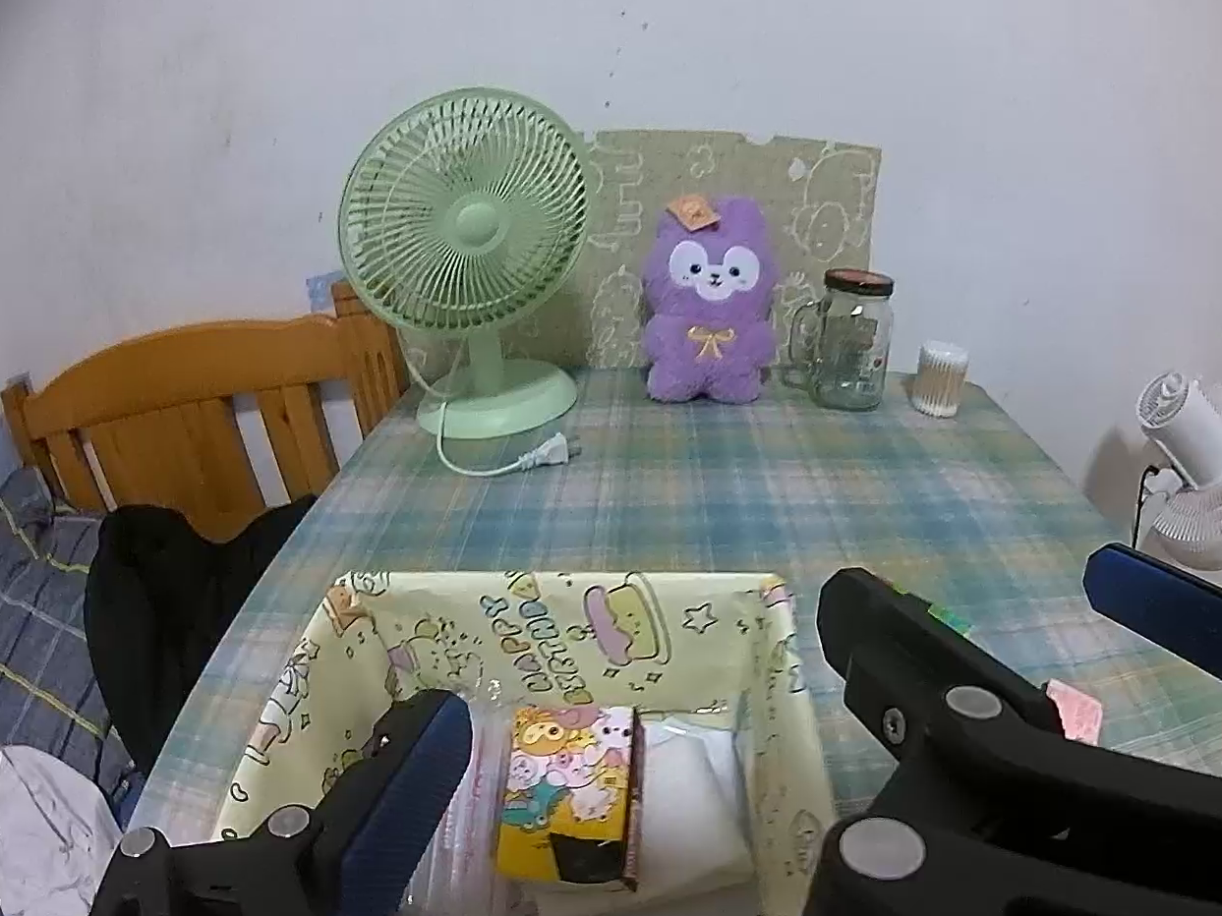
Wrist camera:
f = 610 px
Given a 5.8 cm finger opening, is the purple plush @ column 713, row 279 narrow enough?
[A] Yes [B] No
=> [B] No
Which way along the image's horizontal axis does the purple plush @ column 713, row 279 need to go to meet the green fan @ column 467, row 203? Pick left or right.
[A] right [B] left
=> [B] left
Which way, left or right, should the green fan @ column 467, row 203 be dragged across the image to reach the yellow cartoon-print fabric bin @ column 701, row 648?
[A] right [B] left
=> [A] right
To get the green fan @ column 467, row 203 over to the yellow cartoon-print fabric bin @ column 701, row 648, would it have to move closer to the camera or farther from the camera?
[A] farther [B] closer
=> [B] closer
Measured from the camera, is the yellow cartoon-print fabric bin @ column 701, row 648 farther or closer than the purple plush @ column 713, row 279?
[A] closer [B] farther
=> [A] closer
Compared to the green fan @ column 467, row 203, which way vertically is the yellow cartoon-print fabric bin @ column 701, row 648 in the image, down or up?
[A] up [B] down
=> [B] down
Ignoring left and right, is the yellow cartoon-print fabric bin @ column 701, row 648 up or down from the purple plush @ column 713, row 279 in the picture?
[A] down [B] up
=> [A] down
